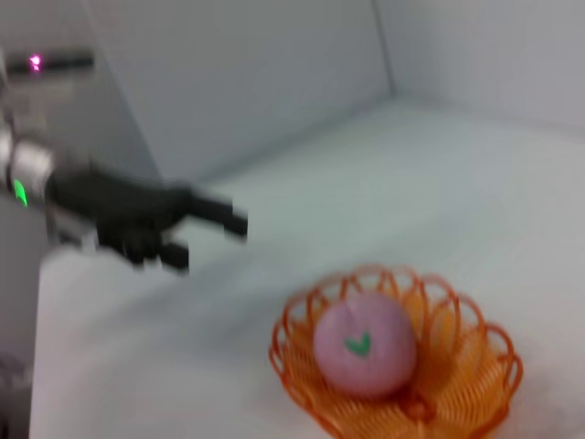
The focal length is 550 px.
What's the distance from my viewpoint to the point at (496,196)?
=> about 22.7 in
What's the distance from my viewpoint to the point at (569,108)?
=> about 23.3 in
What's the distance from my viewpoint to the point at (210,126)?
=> about 33.7 in
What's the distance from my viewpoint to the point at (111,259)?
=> about 30.3 in
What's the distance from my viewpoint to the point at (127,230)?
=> about 15.6 in
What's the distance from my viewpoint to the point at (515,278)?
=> about 17.5 in
